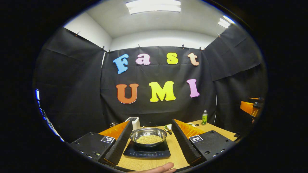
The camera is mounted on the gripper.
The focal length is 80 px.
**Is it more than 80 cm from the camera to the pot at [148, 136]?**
Nope.

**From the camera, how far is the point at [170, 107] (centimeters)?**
~94.5 cm.

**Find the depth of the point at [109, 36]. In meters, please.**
~1.642 m.

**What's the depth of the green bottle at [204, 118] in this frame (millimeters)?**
~628 mm.

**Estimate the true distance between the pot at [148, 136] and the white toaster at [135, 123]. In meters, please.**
~0.188 m.

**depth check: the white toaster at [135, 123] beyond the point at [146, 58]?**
Nope.

